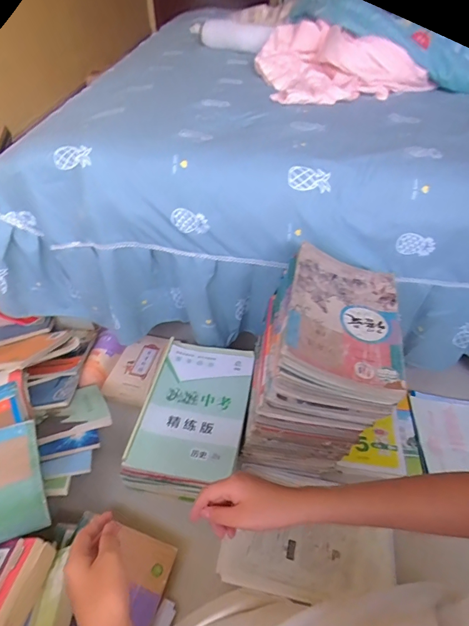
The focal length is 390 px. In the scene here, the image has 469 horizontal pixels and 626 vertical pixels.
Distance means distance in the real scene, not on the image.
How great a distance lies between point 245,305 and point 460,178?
0.486 metres

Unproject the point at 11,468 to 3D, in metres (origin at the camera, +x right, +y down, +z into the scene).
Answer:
(-0.371, 0.259, 0.643)

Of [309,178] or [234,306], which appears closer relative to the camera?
[309,178]

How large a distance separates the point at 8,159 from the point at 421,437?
1.051 meters

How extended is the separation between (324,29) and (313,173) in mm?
765

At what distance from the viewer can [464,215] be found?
685mm

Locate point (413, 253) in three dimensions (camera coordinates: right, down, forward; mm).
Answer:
(345, -115, 743)

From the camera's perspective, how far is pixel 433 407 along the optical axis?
0.922 metres

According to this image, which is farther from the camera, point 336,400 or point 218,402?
point 218,402

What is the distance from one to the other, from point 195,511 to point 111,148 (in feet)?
2.094

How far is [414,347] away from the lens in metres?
0.918

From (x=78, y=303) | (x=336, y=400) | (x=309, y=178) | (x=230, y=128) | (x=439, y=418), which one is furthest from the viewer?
(x=78, y=303)

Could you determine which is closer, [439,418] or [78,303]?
[439,418]

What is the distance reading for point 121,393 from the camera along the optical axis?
95.1 centimetres

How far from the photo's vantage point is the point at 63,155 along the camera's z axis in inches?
28.58

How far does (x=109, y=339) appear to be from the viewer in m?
1.006

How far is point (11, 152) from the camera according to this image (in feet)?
2.512

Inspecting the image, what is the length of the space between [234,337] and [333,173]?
0.446 meters

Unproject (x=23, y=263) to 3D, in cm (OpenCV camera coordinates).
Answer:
(-49.5, -11.6, 90.5)

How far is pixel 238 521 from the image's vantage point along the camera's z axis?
0.431 metres

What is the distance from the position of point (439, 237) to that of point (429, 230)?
25mm

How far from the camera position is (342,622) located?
354 millimetres

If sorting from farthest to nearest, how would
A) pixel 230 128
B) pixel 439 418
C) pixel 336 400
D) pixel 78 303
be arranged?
pixel 78 303
pixel 439 418
pixel 230 128
pixel 336 400
